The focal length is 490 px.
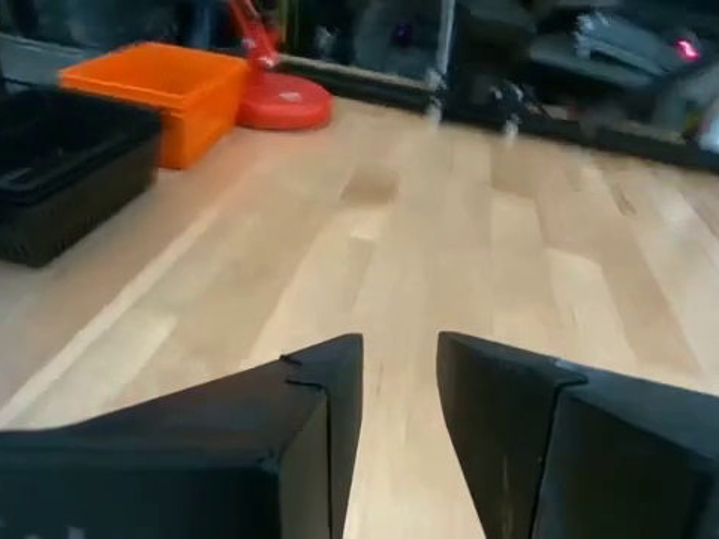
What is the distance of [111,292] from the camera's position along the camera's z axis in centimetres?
30.5

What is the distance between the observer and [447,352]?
0.331ft

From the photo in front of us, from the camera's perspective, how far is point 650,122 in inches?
29.33

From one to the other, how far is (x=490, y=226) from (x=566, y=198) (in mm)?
139

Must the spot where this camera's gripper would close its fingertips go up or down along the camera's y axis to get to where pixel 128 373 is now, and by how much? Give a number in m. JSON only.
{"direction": "down", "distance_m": 0.037}

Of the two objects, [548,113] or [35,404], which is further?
[548,113]

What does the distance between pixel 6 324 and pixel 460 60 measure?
597 mm

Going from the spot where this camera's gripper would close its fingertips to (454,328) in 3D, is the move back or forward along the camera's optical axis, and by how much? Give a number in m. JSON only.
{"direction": "forward", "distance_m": 0.219}

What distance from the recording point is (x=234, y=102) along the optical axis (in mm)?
519

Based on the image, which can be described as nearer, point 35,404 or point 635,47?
point 35,404

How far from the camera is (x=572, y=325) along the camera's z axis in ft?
1.146

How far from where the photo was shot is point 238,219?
396mm

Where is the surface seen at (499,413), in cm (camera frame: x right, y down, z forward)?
(2.1, 2.2, 7.4)

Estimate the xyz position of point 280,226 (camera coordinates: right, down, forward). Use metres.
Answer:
(-0.065, -0.035, 0.398)

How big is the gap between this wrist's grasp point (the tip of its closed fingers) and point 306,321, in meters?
0.211

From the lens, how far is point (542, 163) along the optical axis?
0.612 metres

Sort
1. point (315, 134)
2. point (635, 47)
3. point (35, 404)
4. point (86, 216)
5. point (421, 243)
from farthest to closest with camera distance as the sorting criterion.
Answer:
point (635, 47)
point (315, 134)
point (421, 243)
point (86, 216)
point (35, 404)

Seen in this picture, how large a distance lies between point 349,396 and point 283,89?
1.853 ft

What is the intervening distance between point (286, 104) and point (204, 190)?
192 mm

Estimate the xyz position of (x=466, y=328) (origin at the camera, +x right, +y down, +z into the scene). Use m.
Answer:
(0.073, 0.040, 0.330)

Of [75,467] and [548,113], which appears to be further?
[548,113]

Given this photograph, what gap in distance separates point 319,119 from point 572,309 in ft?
1.197

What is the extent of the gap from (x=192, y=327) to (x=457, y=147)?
0.432 meters

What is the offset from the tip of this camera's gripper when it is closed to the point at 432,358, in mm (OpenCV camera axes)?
(36, 36, 195)

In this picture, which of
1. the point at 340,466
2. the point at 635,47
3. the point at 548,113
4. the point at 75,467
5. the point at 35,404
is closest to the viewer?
the point at 75,467

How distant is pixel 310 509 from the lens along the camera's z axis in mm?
51

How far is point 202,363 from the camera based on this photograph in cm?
27.5
